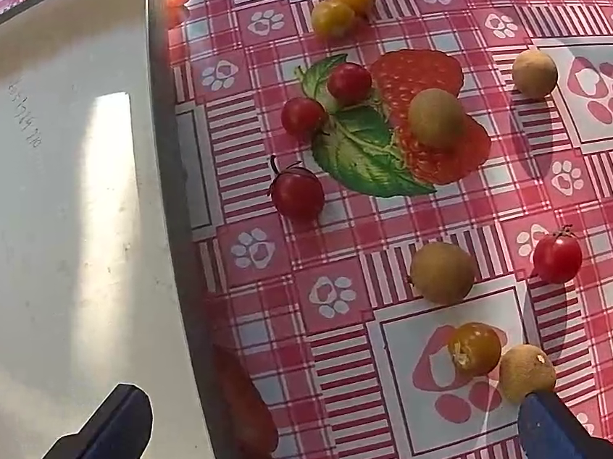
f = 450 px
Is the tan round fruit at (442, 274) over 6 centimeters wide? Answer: no
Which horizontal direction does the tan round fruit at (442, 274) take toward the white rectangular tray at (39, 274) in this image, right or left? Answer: left
